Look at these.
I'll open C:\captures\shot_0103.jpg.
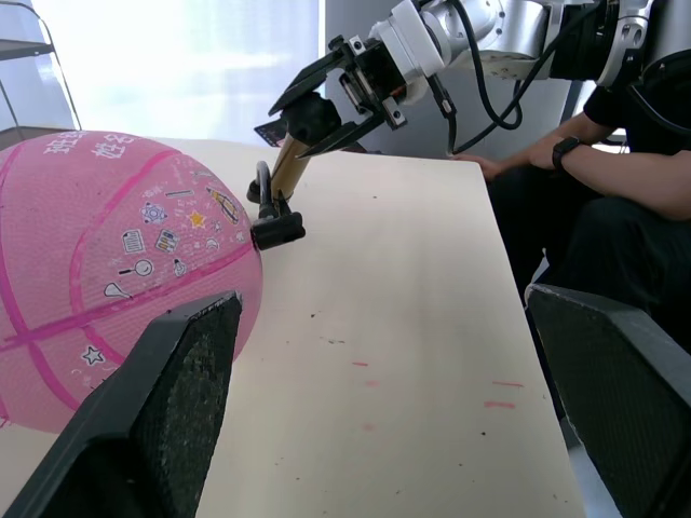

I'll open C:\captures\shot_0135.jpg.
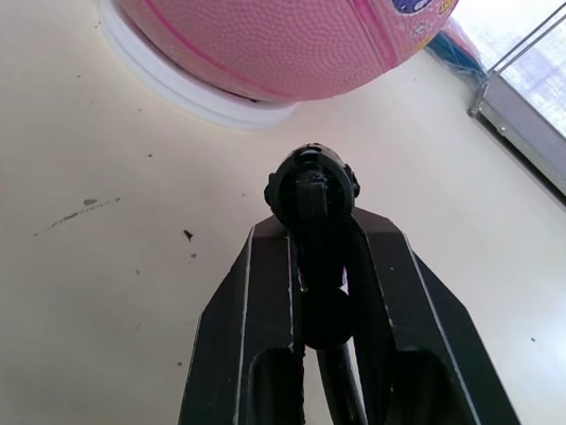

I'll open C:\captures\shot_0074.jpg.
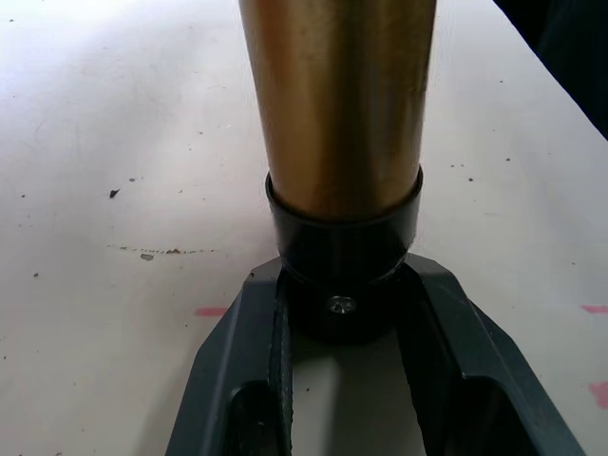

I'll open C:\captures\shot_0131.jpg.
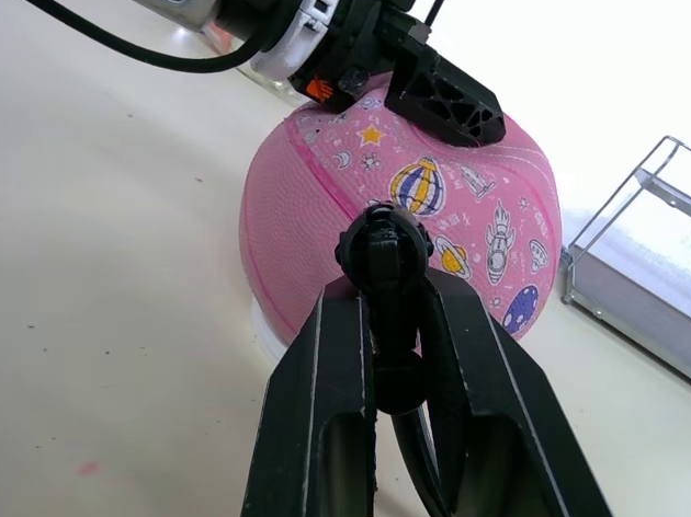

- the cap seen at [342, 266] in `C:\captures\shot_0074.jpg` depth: 69 mm.
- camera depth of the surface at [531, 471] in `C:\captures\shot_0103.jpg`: 246 mm.
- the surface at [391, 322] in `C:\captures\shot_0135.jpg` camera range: 64 mm.
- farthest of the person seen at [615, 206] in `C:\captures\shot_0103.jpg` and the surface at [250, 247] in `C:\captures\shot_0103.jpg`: The person seen at [615, 206] in `C:\captures\shot_0103.jpg`.
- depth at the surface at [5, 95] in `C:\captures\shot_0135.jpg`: 140 mm.
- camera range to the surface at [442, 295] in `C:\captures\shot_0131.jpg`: 81 mm.
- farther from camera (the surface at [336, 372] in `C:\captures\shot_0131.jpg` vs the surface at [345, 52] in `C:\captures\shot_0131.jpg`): The surface at [345, 52] in `C:\captures\shot_0131.jpg`.
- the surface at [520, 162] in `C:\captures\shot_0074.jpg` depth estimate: 129 mm.
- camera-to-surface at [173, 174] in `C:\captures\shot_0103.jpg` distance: 227 mm.
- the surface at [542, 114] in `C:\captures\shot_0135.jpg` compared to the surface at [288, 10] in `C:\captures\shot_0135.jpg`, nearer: The surface at [288, 10] in `C:\captures\shot_0135.jpg`.
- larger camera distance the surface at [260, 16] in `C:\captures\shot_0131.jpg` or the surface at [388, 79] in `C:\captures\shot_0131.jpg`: The surface at [388, 79] in `C:\captures\shot_0131.jpg`.
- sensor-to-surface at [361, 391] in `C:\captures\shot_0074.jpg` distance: 83 mm.
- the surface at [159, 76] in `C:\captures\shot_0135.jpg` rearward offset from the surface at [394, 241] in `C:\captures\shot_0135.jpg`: 110 mm.
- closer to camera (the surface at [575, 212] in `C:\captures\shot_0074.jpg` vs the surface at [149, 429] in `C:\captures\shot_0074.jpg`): The surface at [149, 429] in `C:\captures\shot_0074.jpg`.
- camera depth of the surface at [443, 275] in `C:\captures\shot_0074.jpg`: 74 mm.
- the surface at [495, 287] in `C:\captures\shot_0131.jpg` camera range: 169 mm.
